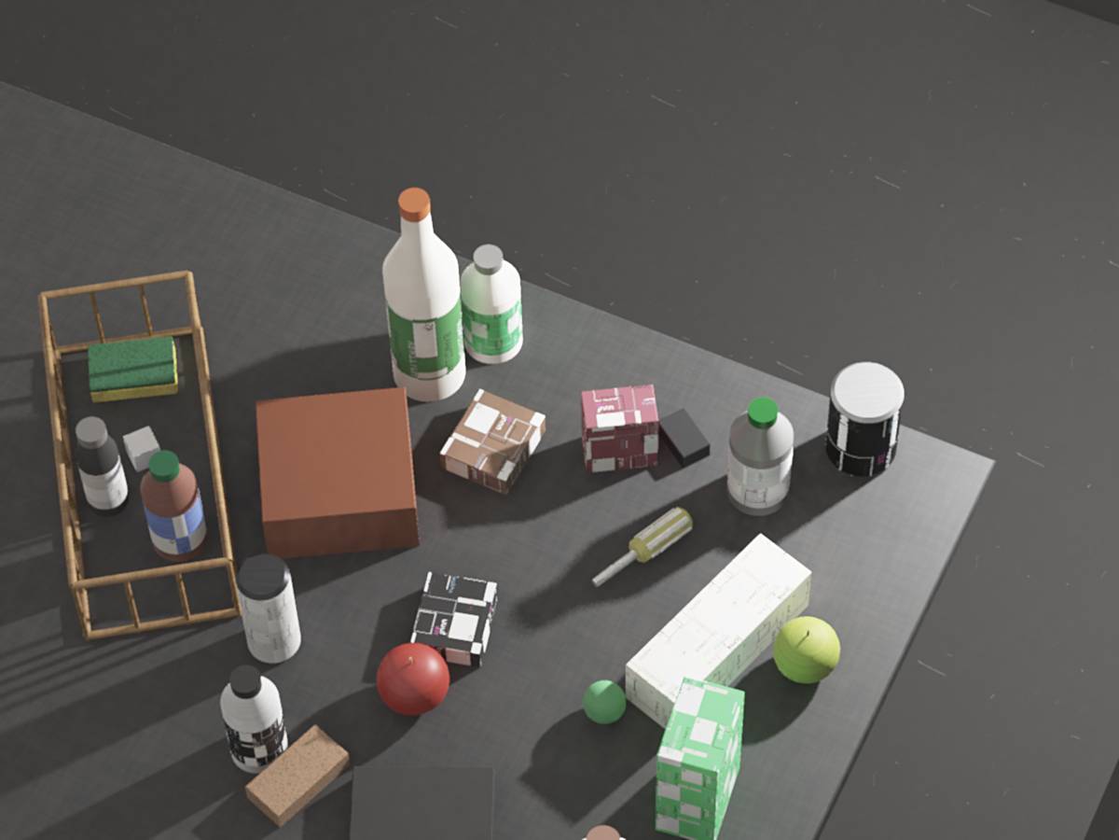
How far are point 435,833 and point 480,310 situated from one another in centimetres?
57.1

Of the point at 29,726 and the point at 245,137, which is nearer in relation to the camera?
the point at 29,726

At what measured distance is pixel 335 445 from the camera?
3311 mm

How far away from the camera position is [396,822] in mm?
3130

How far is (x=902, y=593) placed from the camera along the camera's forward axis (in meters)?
3.290

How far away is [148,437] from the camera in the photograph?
3.374 meters

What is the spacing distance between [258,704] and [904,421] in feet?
4.545

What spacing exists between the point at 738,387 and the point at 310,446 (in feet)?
1.517

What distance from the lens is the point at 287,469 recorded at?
3.296 metres

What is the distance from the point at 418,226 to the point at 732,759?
0.608 m

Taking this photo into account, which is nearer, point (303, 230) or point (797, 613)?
point (797, 613)

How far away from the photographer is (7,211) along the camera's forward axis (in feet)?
11.730

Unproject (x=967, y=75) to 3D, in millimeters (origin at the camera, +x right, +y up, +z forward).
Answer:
(573, 484, 4557)

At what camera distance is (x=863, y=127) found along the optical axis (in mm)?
4509

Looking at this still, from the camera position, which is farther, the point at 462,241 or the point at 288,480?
the point at 462,241

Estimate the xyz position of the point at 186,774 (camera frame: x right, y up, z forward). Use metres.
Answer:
(-0.366, -0.348, 3.191)

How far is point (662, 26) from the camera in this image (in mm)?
4615
